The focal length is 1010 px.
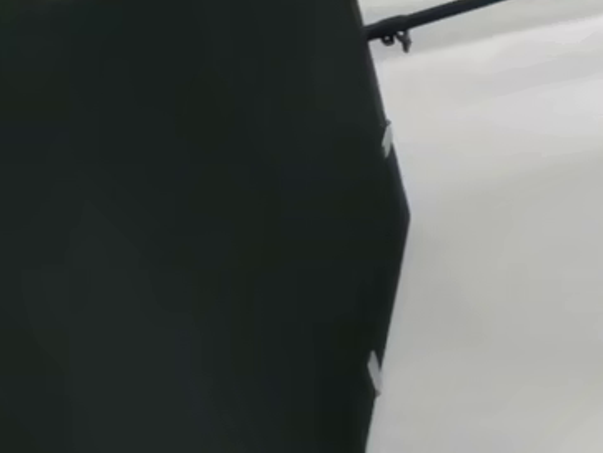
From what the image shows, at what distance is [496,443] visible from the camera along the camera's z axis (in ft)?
2.930

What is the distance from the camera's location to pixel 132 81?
1.812 ft

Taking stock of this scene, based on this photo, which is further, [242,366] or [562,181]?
[562,181]

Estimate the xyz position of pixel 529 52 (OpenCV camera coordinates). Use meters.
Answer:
(0.290, -0.222, 1.299)

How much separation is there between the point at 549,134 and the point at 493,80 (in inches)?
5.22

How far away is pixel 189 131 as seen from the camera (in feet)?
2.022

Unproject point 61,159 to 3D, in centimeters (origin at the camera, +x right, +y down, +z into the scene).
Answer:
(-11.4, -3.2, 48.0)

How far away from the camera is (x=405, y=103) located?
1.287m

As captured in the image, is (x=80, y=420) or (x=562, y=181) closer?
(x=80, y=420)

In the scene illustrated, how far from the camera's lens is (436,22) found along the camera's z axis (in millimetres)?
1379

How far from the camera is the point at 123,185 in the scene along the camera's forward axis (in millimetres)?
534

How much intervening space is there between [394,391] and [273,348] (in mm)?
277

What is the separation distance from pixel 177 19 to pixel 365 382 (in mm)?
446

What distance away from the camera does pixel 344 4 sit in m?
0.965

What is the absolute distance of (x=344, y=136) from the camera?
3.070 ft

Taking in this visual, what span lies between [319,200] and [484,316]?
0.829 ft

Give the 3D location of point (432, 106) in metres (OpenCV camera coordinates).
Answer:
(0.164, -0.151, 1.272)

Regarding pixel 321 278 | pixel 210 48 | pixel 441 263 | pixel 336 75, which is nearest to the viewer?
pixel 210 48

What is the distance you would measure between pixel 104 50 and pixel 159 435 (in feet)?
0.690

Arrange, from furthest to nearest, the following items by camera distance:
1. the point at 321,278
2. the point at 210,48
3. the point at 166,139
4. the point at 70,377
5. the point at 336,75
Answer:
the point at 336,75
the point at 321,278
the point at 210,48
the point at 166,139
the point at 70,377

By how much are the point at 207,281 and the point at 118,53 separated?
0.158m

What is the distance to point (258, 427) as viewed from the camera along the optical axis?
687mm

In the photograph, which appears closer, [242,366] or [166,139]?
[166,139]
